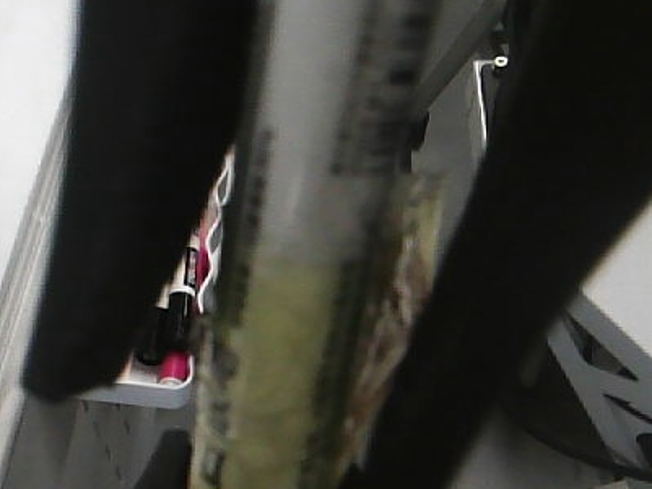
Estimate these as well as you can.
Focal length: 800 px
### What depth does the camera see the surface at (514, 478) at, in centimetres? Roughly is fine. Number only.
120

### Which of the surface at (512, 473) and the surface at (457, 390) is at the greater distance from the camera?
surface at (512, 473)

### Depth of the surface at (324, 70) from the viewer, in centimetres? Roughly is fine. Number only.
6

